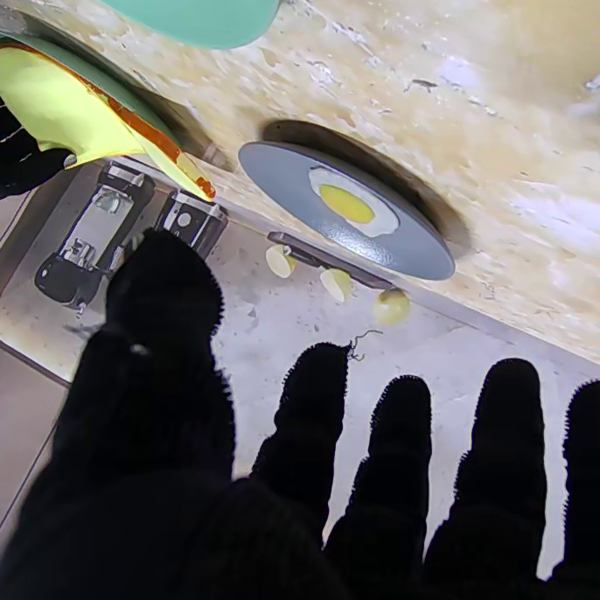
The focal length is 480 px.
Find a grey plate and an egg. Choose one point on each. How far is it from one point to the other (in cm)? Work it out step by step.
Grey plate: pixel (398, 254), depth ~ 40.3 cm
Egg: pixel (347, 198), depth ~ 34.9 cm
Gap in the image plane ~ 5.5 cm
Depth gap = 40.3 - 34.9 = 5.4 cm
Total distance = sqrt(gap in the image plane**2 + depth gap**2) = sqrt(5.5**2 + 5.4**2) = 7.7 cm
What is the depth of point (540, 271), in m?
0.32
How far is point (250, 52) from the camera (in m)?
0.24
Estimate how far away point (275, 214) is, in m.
0.58
